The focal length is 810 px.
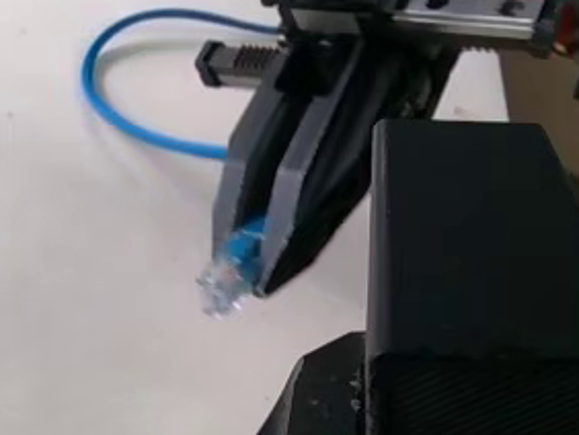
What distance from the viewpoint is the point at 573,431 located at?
0.059 metres

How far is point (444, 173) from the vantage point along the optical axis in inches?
3.42

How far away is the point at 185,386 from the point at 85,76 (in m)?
0.184

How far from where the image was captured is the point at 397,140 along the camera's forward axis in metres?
0.094

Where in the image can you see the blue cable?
[136,132]

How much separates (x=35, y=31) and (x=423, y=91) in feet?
0.769

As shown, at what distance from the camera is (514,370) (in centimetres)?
5.9

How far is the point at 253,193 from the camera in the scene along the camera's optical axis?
0.691ft

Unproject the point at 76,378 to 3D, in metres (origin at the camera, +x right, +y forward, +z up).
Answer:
(-0.066, 0.256, -0.050)

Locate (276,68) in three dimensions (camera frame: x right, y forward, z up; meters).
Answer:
(-0.003, 0.229, 0.041)

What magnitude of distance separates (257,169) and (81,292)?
0.104 meters

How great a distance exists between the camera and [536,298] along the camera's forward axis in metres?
0.066

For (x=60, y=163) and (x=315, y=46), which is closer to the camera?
(x=315, y=46)

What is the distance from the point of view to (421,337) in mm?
62

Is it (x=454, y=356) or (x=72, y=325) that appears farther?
(x=72, y=325)

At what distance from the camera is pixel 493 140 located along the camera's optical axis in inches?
3.72

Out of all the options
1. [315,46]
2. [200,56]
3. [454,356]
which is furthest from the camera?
[200,56]

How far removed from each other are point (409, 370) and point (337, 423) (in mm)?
15
